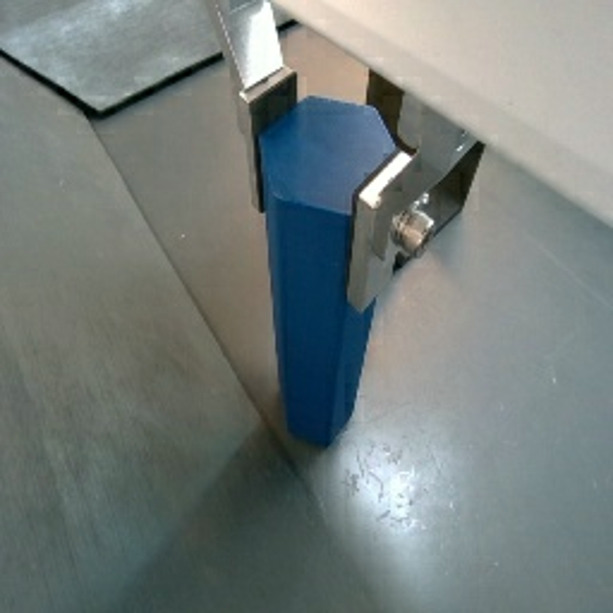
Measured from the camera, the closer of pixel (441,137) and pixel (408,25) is pixel (408,25).
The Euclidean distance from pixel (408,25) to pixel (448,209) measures 26.5 cm.
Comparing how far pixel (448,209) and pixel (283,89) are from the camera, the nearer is pixel (283,89).
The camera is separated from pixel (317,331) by 16.1 cm.
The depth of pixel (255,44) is 12.6 cm.
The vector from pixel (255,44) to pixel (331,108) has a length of 3.4 cm.
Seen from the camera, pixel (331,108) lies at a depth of 14.4 cm.
